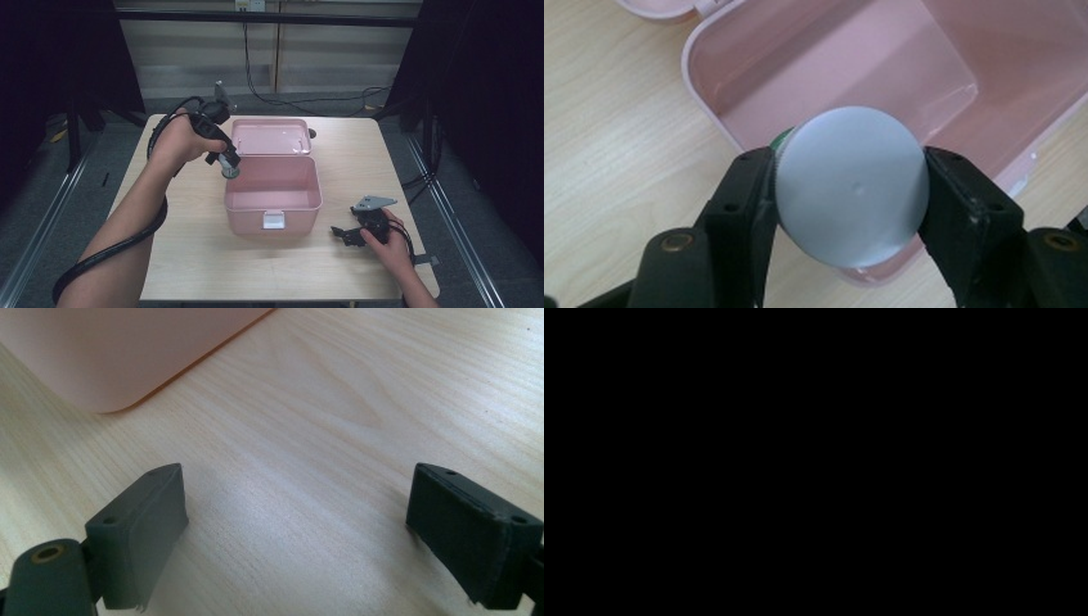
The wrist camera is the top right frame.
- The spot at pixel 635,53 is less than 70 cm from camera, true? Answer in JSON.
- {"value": true}
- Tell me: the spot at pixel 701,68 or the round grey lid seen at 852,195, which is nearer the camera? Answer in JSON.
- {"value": "round grey lid seen at 852,195"}
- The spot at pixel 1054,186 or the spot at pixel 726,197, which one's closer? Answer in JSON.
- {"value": "spot at pixel 726,197"}
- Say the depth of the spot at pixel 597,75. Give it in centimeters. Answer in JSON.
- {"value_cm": 28.1}
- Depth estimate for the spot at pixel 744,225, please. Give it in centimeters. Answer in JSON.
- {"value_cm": 7.2}
